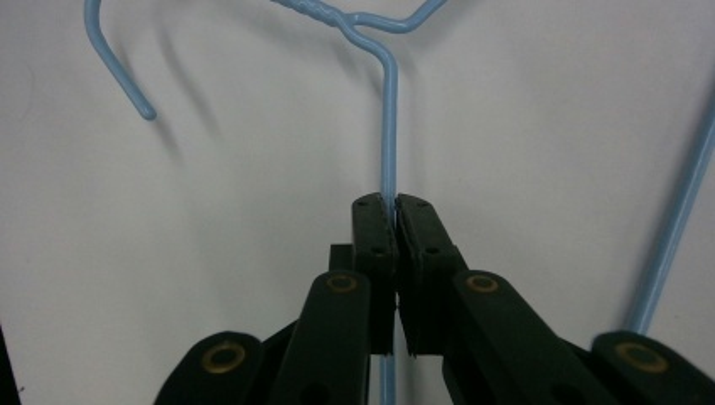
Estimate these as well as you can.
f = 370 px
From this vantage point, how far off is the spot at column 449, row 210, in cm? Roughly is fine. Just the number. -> 12
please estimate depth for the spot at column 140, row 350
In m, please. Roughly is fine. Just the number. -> 0.12
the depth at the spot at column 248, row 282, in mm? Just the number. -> 121
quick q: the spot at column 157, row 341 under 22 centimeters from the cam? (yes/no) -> Yes.
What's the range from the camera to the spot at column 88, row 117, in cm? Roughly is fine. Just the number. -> 13
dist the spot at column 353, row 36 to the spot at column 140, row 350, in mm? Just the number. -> 128
